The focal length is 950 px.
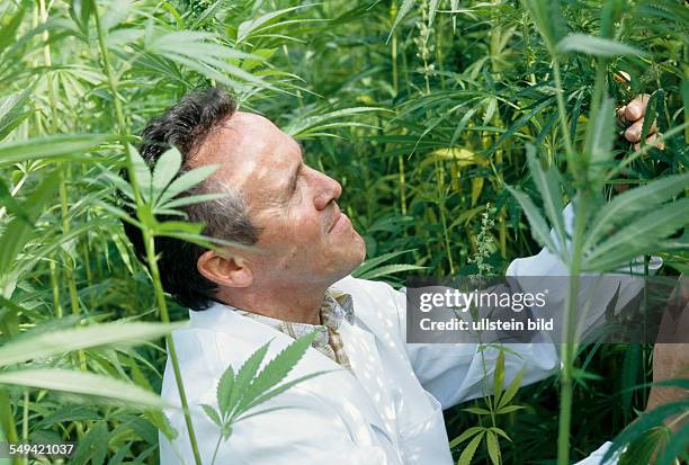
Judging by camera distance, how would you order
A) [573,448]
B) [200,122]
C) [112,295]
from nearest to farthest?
[200,122]
[573,448]
[112,295]

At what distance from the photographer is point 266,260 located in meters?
1.35

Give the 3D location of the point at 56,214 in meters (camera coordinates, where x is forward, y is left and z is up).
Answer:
(2.17, 0.66, 0.04)

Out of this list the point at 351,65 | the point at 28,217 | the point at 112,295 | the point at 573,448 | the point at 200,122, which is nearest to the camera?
the point at 28,217

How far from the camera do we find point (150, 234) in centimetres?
76

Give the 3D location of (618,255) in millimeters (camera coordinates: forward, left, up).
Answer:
(660, -191, -16)

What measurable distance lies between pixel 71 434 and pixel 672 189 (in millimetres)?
1586

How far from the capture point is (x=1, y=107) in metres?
1.11

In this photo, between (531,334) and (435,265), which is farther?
(435,265)

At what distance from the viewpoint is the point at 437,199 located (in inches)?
70.8

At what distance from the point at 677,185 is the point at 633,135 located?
1.91 feet

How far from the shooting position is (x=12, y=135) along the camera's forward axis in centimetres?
195

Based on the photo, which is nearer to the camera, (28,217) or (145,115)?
(28,217)

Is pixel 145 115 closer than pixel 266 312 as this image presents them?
No

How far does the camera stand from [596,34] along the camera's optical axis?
1.23m

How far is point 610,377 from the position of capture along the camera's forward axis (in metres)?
1.69

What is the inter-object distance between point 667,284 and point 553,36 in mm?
598

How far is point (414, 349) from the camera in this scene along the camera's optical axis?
5.28 feet

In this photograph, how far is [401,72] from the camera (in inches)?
86.4

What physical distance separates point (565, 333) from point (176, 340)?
0.76 m

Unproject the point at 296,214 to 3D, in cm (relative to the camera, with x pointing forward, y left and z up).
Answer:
(134, 7, 3)

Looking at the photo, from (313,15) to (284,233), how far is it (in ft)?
3.96

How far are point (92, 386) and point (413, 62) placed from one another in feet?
5.20
